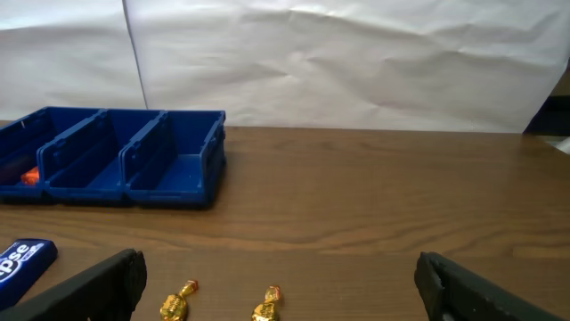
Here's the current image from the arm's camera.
Input: Cutting away the image from the bottom up, is the blue candy wrapper gone before the gold candy located at (175, 306)?
Output: No
Input: Which of the blue candy wrapper or the gold candy located at (175, 306) does not have the other one to its left, from the camera's view?
Output: The blue candy wrapper
Input: After img = np.fliplr(img), which side of the gold candy located at (175, 306) is the blue candy wrapper on, right or left?
Output: Right
